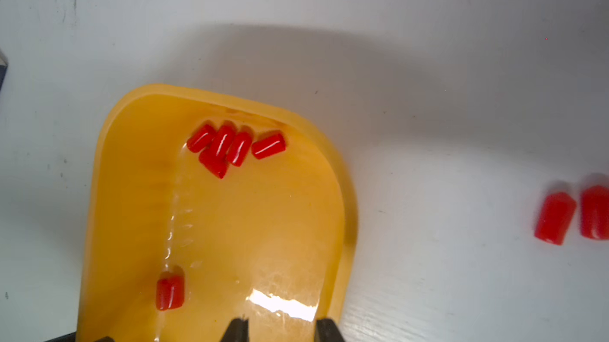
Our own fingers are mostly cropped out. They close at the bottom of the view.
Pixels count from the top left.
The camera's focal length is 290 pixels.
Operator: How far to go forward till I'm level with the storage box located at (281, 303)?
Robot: around 8.1 cm
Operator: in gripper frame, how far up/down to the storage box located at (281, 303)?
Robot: down by 8.2 cm
